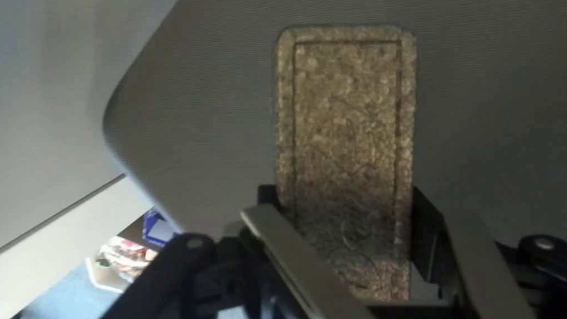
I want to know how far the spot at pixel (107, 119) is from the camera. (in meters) 0.396 m.
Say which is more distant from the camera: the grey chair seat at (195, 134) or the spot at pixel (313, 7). The grey chair seat at (195, 134).
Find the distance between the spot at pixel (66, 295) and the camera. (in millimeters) 1758 mm.
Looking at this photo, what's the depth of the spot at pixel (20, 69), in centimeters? 37.6 cm.
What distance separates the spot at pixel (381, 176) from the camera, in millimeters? 144 mm.
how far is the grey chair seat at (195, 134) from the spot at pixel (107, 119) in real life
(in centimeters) 11.0 cm.
